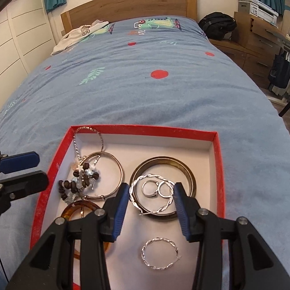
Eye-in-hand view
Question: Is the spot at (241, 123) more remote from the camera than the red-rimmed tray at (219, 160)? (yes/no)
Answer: Yes.

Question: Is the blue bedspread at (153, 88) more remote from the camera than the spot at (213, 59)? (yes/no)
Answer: No.

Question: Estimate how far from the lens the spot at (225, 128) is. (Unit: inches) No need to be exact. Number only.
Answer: 7

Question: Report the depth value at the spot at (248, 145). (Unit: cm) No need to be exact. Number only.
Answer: 16

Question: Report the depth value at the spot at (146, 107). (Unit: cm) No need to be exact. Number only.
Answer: 23

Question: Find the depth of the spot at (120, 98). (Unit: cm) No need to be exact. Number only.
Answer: 26

